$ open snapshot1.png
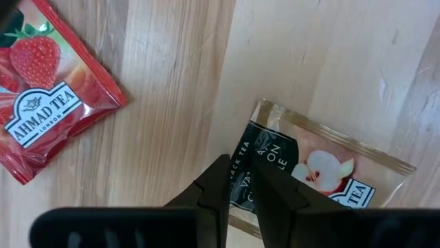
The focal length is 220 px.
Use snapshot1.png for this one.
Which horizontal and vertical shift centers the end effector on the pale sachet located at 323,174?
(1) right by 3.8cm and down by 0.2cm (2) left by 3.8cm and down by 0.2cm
(1) right by 3.8cm and down by 0.2cm

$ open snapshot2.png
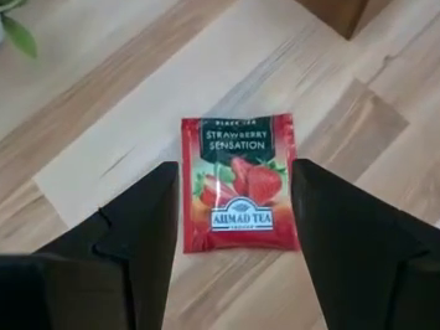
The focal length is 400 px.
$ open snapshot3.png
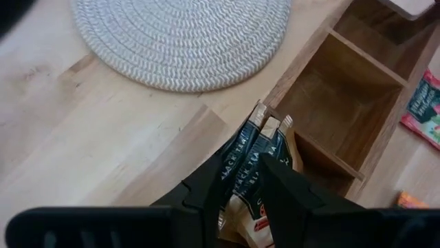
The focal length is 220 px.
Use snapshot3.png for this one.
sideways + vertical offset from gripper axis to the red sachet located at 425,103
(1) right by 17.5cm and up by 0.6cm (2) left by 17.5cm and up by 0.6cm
(1) right by 17.5cm and up by 0.6cm

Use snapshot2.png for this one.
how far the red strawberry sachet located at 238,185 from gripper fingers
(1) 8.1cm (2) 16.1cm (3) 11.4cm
(3) 11.4cm

